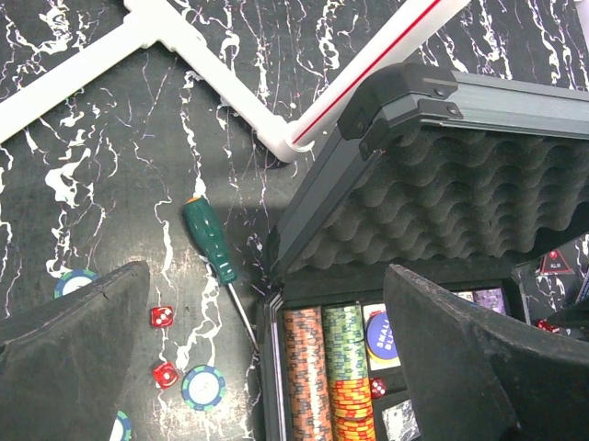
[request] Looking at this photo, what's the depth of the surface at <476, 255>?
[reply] 17.6 in
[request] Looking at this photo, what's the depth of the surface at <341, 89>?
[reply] 12.0 in
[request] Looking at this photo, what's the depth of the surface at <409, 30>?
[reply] 9.2 in
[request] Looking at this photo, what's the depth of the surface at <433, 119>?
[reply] 7.7 in
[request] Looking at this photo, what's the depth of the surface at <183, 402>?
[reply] 13.9 in
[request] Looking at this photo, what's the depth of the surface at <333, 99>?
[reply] 12.5 in
